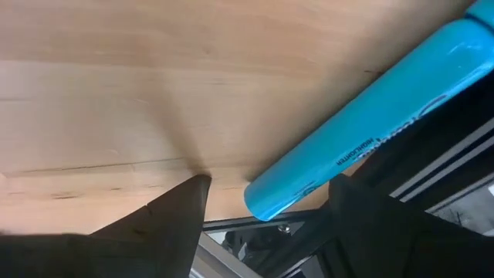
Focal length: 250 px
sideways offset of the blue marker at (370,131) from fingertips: right by 3 cm
